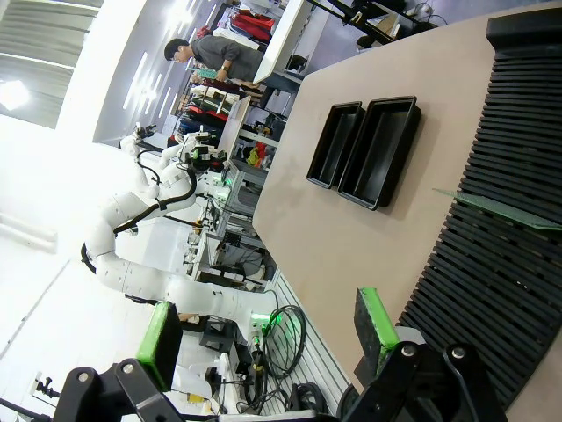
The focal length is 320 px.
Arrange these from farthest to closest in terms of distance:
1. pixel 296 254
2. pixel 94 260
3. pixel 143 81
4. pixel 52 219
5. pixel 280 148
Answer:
pixel 143 81 > pixel 52 219 > pixel 280 148 > pixel 94 260 > pixel 296 254

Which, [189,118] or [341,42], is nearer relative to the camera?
[341,42]

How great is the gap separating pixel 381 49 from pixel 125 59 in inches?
165.00

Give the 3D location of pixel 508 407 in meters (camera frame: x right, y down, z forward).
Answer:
(0.209, 0.176, 0.201)

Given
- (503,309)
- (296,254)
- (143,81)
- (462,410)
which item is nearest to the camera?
(462,410)

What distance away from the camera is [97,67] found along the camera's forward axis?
3.293m

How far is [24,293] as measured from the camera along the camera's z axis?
289.6 cm

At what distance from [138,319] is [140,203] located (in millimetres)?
3058

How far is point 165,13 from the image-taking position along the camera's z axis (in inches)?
165.00

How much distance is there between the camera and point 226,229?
2.850 metres

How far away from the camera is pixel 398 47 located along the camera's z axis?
56.0cm

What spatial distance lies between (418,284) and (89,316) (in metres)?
3.879

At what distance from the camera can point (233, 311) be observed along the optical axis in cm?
103.6

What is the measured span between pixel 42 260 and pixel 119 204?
3.860 metres

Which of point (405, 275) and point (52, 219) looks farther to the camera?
point (52, 219)

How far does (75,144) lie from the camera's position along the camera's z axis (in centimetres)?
353.3

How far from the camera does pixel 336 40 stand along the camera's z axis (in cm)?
350.6

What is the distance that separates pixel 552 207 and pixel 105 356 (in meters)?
3.671

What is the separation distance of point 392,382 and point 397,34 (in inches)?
102.02

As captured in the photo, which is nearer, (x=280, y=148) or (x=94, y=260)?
(x=94, y=260)

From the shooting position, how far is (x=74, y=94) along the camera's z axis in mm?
3308

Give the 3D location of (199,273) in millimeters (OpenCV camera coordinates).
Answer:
(-770, 529, 2875)

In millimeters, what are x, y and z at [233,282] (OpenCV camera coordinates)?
(-483, 644, 3065)
